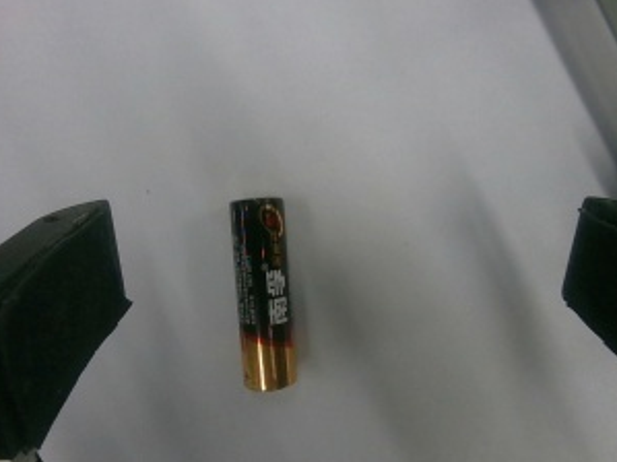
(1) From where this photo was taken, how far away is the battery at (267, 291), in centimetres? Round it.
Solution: Approx. 11 cm
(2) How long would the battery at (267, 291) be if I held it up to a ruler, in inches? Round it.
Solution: Approx. 2 in
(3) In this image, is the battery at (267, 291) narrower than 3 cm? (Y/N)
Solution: Y
